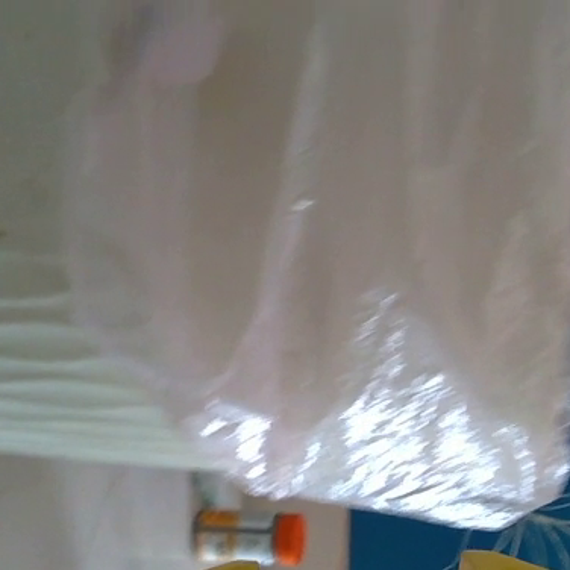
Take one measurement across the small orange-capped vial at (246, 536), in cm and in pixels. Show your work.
True span ~ 11.5 cm
Opposite edges: (192, 534), (304, 540)
Apparent span = sqrt((304 - 192)**2 + (540 - 534)**2) = 112 px
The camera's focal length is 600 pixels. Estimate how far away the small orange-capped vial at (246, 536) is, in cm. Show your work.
Depth = focal length * true span / apparent span = 600 * 11.5 / 112 = 61.6 cm
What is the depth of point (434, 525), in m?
0.76
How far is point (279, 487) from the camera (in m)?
0.18
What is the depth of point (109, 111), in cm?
12.2
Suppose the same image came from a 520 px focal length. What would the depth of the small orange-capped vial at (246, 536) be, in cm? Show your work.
Depth = focal length * true span / apparent span = 520 * 11.5 / 112 = 53.4 cm
